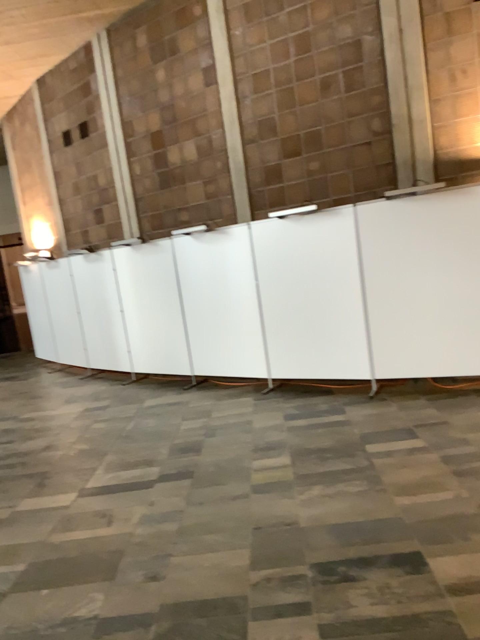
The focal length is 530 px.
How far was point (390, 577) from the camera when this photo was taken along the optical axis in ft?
8.40

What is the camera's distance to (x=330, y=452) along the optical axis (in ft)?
13.4

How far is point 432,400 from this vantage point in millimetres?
4957

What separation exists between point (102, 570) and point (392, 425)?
2613mm

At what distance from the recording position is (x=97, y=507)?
3.71m

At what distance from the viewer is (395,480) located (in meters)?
3.51

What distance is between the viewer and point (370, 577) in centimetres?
258

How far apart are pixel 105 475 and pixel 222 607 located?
2030mm

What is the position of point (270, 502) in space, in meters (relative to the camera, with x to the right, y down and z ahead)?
(0.20, 1.23, 3.43)

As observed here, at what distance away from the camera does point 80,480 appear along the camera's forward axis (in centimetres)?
423

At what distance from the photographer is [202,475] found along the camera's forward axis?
3.98m

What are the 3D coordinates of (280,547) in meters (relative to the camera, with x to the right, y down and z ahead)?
(0.23, 1.29, 2.91)

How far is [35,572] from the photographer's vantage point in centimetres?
302

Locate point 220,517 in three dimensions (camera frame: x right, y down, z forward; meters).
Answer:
(-0.12, 1.29, 3.32)
